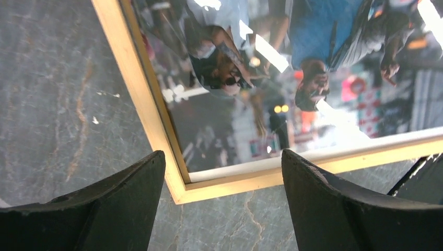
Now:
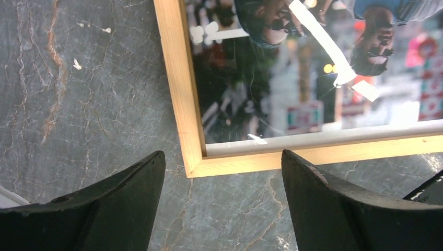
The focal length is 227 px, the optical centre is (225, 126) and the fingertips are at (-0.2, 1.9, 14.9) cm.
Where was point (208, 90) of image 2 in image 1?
[184, 134]
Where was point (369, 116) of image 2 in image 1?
[318, 141]
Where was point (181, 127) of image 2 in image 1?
[167, 162]
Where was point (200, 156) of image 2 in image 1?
[185, 185]
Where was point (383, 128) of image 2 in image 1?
[331, 149]
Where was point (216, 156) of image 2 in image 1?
[198, 182]
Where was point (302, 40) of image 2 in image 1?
[253, 90]
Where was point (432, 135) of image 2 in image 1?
[370, 153]
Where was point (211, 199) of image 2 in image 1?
[199, 223]
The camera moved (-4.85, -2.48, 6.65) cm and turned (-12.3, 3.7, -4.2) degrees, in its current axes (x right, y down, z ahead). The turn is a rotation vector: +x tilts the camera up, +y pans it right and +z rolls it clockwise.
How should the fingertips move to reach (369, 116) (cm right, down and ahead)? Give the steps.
Same point in image 1: (318, 141)
Lens distortion: small
With the camera's turn undone = (318, 141) rotated by (12.3, -3.7, 4.2) degrees = (302, 98)
Parallax in x = 302 - 369 = -67 px
Pixels from centre = 302 - 225 = 77 px
Depth = (focal length * move right - pixels from centre * move ahead) / parallax = (227 * (-4.85) - 77 * 6.65) / (-67) = (-1100.95 - 512.05) / (-67) = -1613 / (-67) = 24.1 cm
Right of the camera ~ 15.6 cm
Down from the camera ~ -1.1 cm
Offset = (right, down, depth) - fingertips = (15.6, -1.1, 24.1) - (-0.2, 1.9, 14.9) = (15.8, -3.0, 9.2) cm
Between the fingers? no
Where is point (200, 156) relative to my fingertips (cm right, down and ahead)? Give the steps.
Same point in image 1: (185, 185)
Lens distortion: small
With the camera's turn undone = (185, 185) rotated by (12.3, -3.7, 4.2) degrees = (169, 132)
Parallax in x = 169 - 200 = -31 px
Pixels from centre = 169 - 225 = -56 px
Depth = (focal length * move right - pixels from centre * move ahead) / parallax = (227 * (-4.85) - (-56) * 6.65) / (-31) = (-1100.95 - (-372.4)) / (-31) = -728.55 / (-31) = 23.5 cm
Right of the camera = (x - centre x) * depth / focal length = (200 - 225) * 23.5 / 227 = -2.6 cm
Down from the camera = (y - centre y) * depth / focal length = (156 - 126) * 23.5 / 227 = 3.1 cm
Offset = (right, down, depth) - fingertips = (-2.6, 3.1, 23.5) - (-0.2, 1.9, 14.9) = (-2.4, 1.2, 8.6) cm
Between the fingers? no
